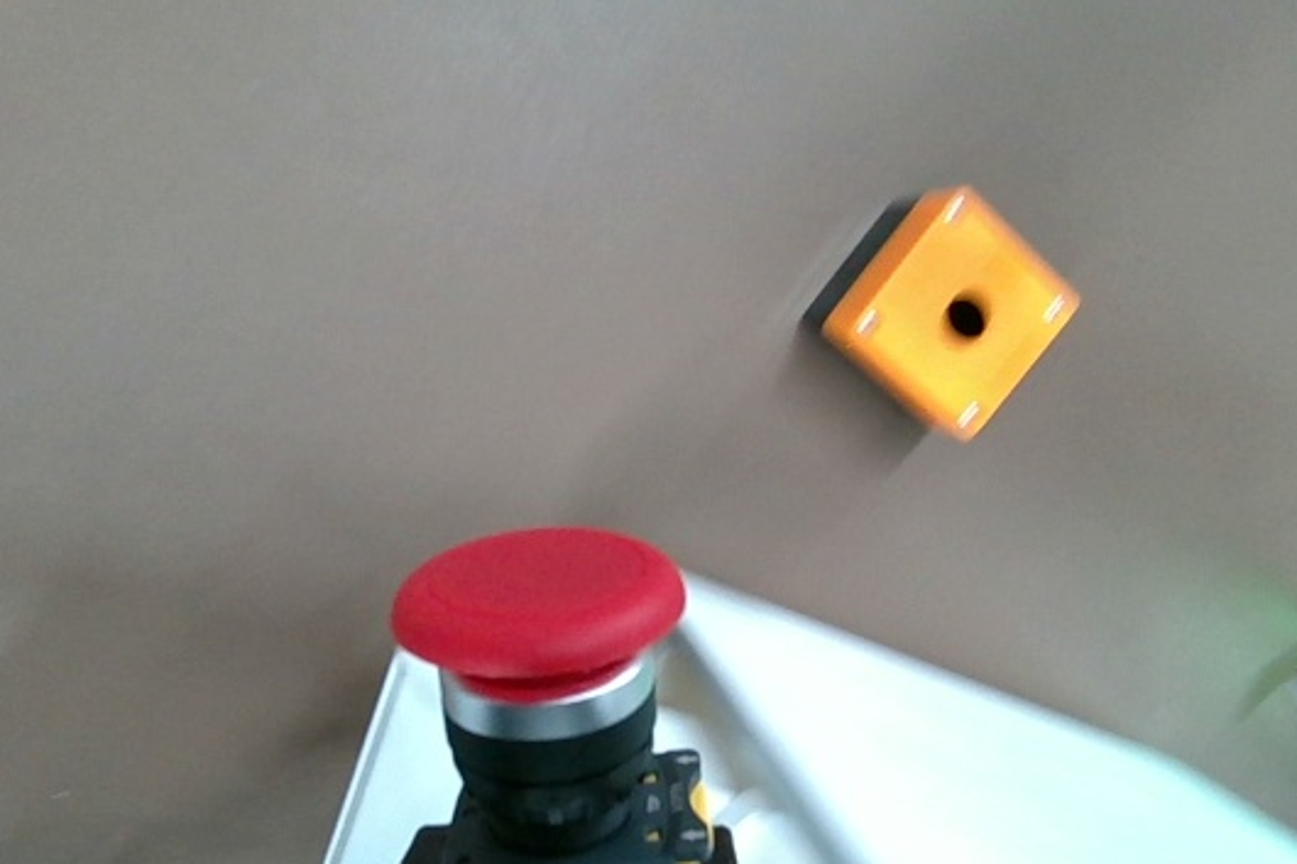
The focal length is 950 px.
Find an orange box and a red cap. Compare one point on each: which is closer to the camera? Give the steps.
Orange box: pixel (940, 304), depth: about 39.8 cm
Red cap: pixel (544, 613), depth: about 12.1 cm
Compare the depths: 12.1 < 39.8
Closer to the camera: red cap
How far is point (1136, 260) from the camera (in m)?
0.475
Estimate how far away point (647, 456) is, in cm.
45.7
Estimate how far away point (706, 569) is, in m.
0.478
